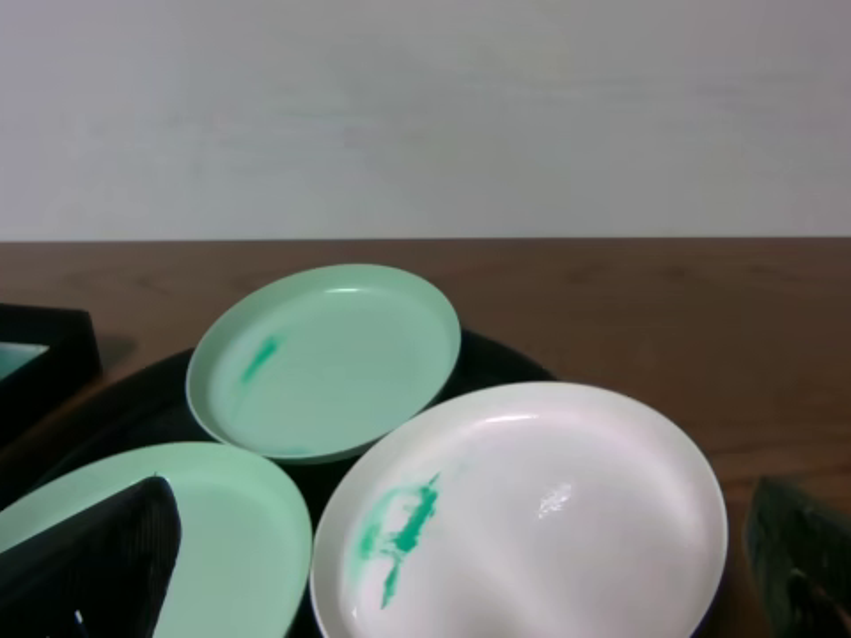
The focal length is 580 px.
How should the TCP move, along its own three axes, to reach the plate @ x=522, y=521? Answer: 34 mm right / 139 mm down / 144 mm forward.
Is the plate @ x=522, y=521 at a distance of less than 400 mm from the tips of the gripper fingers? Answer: Yes.
